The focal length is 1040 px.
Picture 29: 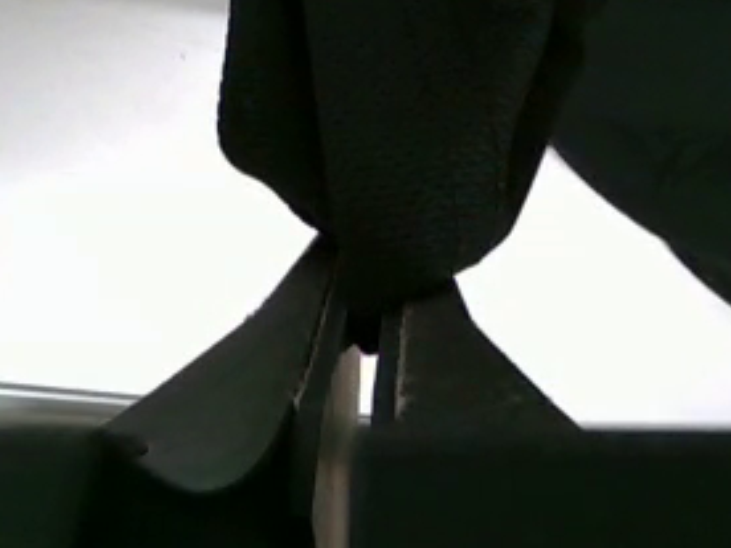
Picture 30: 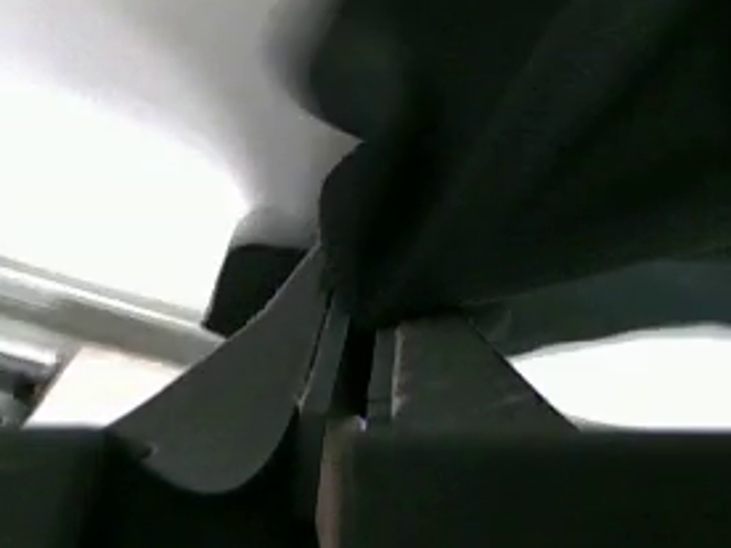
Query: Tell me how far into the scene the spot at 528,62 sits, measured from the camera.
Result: 20.2 centimetres
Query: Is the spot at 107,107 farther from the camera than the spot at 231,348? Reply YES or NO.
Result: YES
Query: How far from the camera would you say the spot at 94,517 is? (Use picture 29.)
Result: 3.9 centimetres
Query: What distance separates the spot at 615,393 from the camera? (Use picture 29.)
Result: 44.8 centimetres
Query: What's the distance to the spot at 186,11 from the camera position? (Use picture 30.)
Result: 23.1 centimetres
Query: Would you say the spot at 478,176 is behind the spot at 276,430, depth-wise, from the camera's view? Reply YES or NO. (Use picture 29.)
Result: YES
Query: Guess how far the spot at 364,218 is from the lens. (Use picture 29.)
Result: 13.1 centimetres
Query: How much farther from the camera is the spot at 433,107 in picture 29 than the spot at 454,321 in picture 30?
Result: 2.9 centimetres
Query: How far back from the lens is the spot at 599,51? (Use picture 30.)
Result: 19.4 centimetres
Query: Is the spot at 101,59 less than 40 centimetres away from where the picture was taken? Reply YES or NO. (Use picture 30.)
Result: YES
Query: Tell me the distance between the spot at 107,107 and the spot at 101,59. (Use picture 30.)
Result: 1.5 centimetres
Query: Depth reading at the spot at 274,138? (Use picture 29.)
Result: 14.9 centimetres
